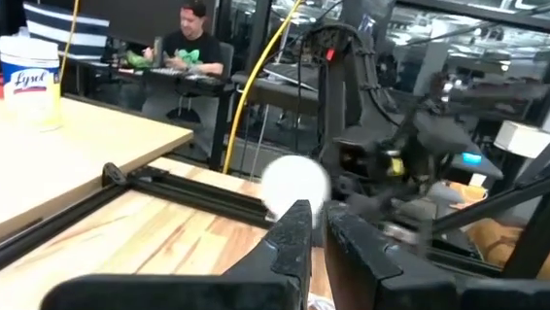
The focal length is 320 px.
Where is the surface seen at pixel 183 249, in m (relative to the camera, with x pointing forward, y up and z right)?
(0.486, -0.146, -0.142)

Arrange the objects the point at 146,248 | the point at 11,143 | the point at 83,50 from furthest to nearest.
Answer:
the point at 83,50 > the point at 11,143 > the point at 146,248

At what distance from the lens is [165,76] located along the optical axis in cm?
189.1

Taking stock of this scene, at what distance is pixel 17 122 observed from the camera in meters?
0.76

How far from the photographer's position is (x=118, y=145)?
79.4 centimetres

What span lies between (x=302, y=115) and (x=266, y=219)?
409 millimetres

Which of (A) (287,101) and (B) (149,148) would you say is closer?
(B) (149,148)

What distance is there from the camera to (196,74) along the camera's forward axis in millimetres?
2101

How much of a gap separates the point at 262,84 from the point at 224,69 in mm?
1599

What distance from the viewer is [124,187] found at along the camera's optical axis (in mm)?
614

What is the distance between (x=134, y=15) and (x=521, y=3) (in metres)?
3.34

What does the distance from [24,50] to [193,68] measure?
1.54m

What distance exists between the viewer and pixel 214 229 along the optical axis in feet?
1.80

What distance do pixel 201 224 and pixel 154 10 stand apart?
2.73m

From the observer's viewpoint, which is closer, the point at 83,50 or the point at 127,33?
the point at 83,50

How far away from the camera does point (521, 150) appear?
260.7cm

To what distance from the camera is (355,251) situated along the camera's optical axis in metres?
0.07

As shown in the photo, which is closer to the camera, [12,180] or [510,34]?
[12,180]

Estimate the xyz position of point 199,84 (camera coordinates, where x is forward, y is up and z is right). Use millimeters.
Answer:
(1902, 425, -451)

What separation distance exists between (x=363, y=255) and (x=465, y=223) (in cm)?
54.6

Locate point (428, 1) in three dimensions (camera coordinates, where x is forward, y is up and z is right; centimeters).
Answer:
(291.2, 143.4, 142.9)

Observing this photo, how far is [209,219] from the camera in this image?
578 millimetres

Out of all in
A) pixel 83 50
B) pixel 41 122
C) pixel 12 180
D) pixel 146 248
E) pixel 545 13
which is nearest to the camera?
pixel 146 248
